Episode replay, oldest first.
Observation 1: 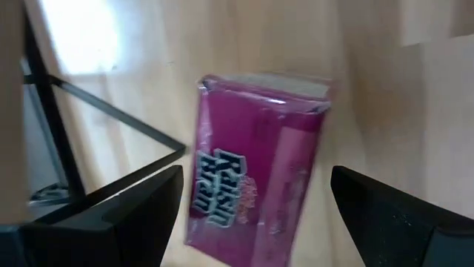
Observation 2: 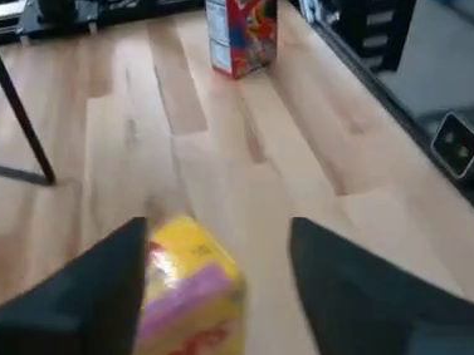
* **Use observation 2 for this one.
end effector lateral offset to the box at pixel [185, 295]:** Left by 1 cm
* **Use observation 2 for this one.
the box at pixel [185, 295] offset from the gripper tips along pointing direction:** 3 cm
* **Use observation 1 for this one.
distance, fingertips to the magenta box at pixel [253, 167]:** 3 cm
